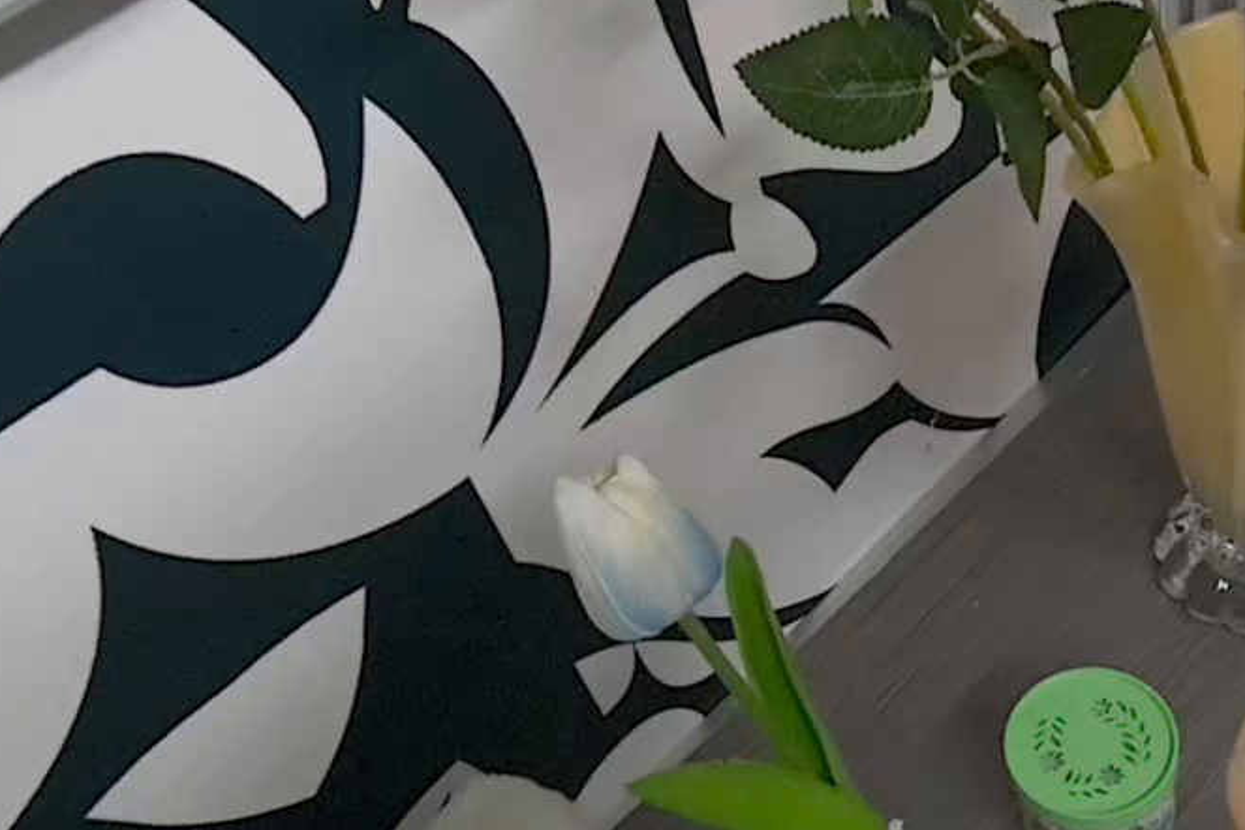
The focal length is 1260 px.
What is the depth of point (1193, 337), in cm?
47.5
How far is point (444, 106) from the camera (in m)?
0.440
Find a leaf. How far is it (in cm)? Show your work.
Pixel: (834, 81)
Endpoints: (766, 111), (929, 64)
Size in pixels = sqrt((929 - 766)**2 + (111 - 64)**2) = 170 px
Physical size ~ 4.7 cm
Distance = focal length * physical size / size in pixels = 1260 * 4.7 / 170 = 34.8 cm
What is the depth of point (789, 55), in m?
0.338
